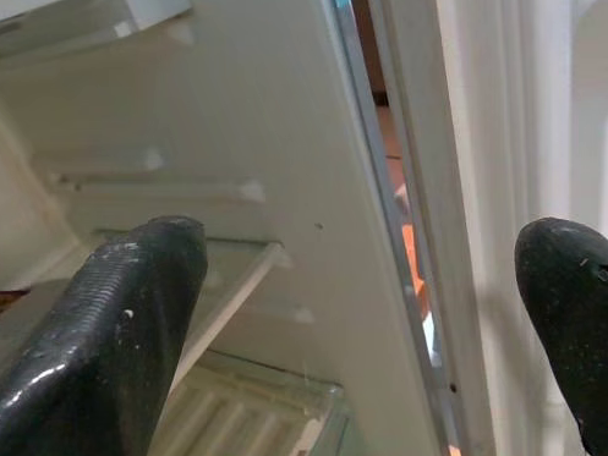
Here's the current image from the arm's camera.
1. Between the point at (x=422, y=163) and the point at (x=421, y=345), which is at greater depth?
point at (x=421, y=345)
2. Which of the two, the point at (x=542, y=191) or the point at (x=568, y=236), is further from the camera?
point at (x=542, y=191)
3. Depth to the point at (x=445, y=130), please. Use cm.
24.5
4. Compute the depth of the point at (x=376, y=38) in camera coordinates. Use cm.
24.7
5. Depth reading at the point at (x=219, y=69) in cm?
29.9
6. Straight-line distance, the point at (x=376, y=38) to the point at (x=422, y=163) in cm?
7.2
